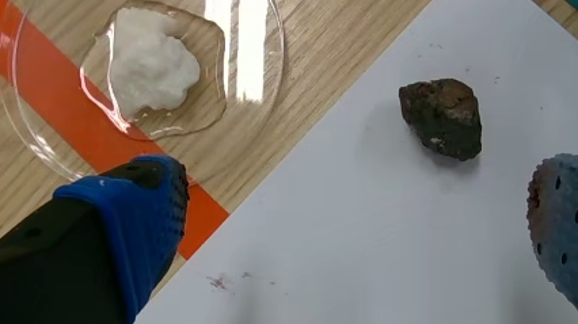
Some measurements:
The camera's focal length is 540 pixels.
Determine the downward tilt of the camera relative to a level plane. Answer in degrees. 81
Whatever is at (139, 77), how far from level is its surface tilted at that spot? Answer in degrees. 23
